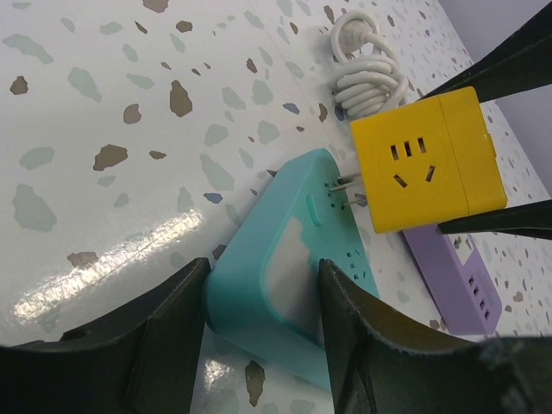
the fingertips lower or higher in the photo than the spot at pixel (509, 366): higher
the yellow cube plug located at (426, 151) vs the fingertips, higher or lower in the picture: higher
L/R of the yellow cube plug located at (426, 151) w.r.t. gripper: right
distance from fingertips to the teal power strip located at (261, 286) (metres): 0.034
